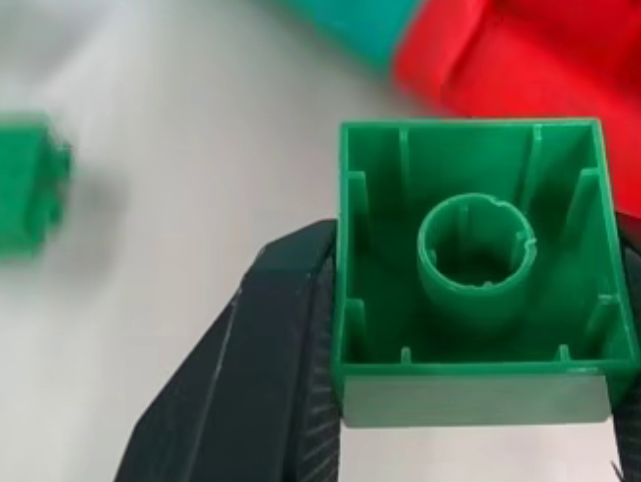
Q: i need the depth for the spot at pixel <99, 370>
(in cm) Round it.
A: Close to 18cm.
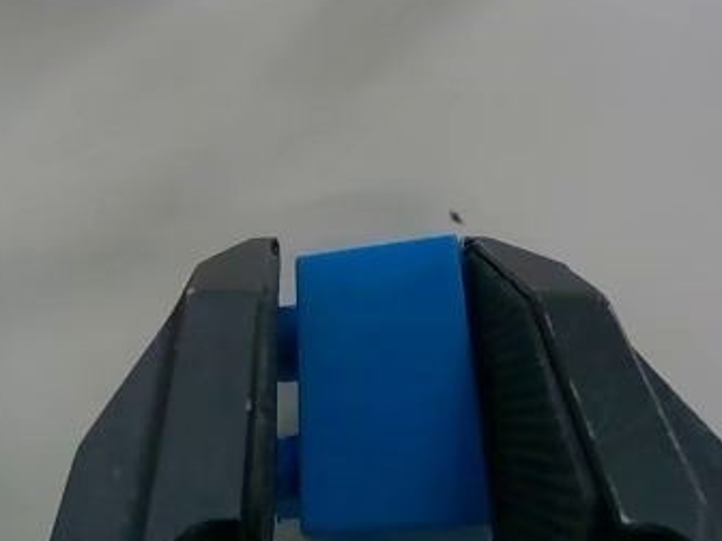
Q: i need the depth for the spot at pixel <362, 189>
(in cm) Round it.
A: Close to 14cm.
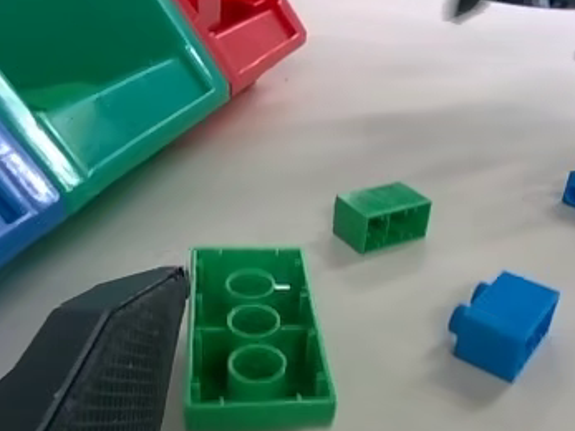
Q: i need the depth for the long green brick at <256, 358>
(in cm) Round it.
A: Close to 16cm.
